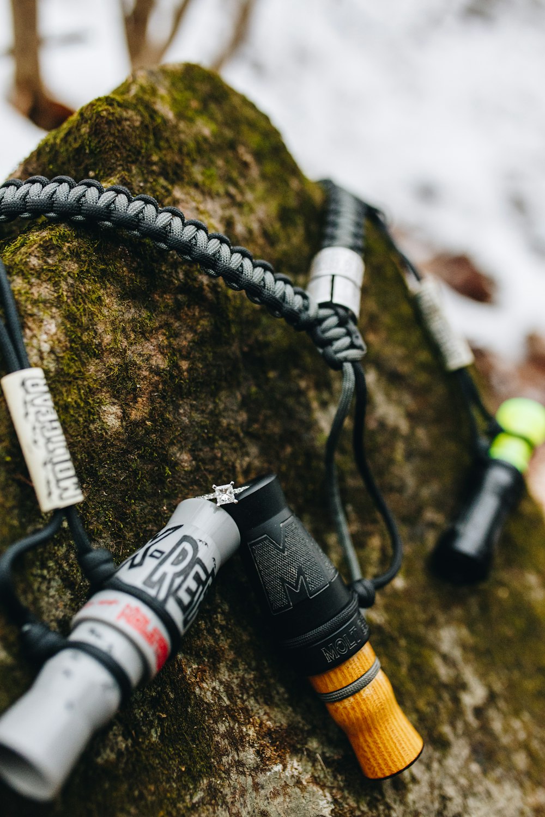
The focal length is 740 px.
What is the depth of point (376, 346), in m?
0.438
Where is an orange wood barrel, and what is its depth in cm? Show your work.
Position in the image: (369, 715)
Edge pixels: (341, 664), (400, 770)
Size in pixels = sqrt((400 - 341)^2 + (770 - 664)^2) = 121 px
Actual size: about 5.0 cm
Distance from the camera = focal length * actual size / size in pixels = 740 * 5.0 / 121 = 30.6 cm
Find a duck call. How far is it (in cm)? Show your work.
Position in the image: (321, 629)
Edge pixels: (245, 489), (399, 771)
Size in pixels = sqrt((399 - 245)^2 + (771 - 489)^2) = 321 px
Actual size: about 13.1 cm
Distance from the camera = focal length * actual size / size in pixels = 740 * 13.1 / 321 = 30.2 cm
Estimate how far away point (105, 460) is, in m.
0.303
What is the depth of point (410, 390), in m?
0.448
